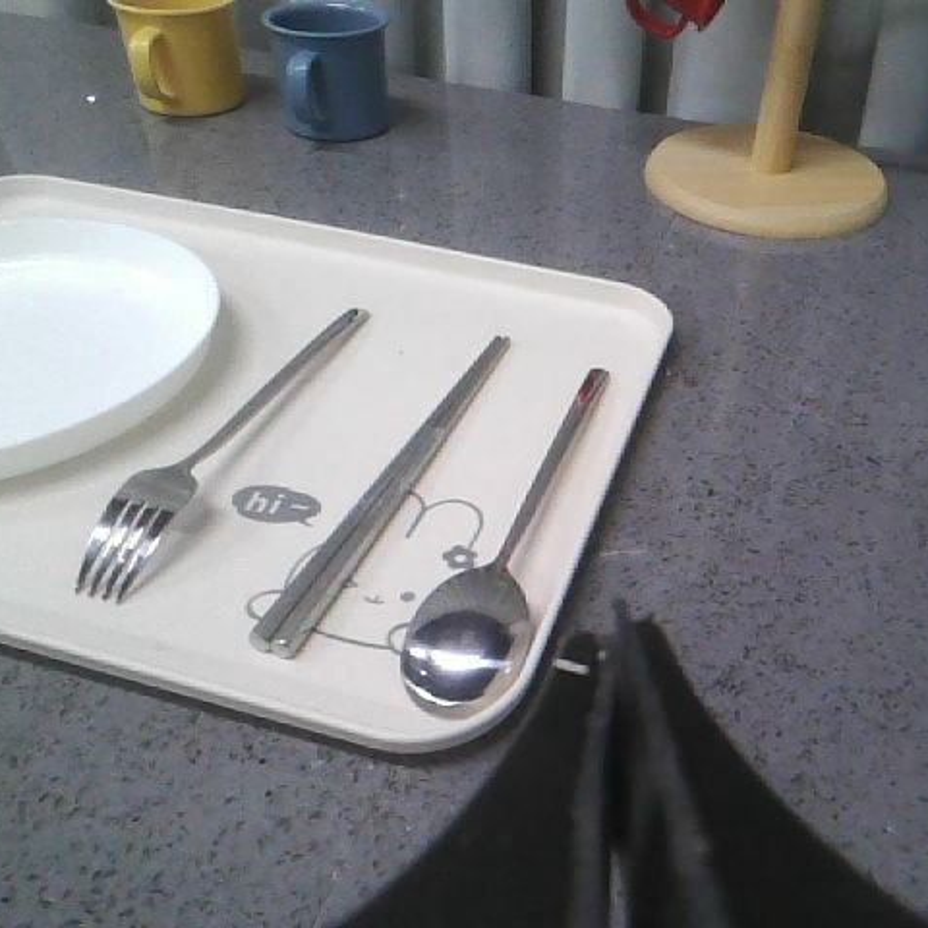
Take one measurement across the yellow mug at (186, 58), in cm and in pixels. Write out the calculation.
Actual size ≈ 6.8 cm
Endpoints: (128, 58), (238, 58)
Size in the image = 238 − 128 = 110 px
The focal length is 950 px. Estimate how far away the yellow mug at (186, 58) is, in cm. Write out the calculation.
Distance = focal length × actual size ÷ size in the image = 950 × 6.8 ÷ 110 = 58.7 cm
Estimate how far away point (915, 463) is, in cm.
38.5
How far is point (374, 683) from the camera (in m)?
0.283
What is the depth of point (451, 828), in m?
0.074
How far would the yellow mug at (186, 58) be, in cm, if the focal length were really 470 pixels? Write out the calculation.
Distance = focal length × actual size ÷ size in the image = 470 × 6.8 ÷ 110 = 29.1 cm
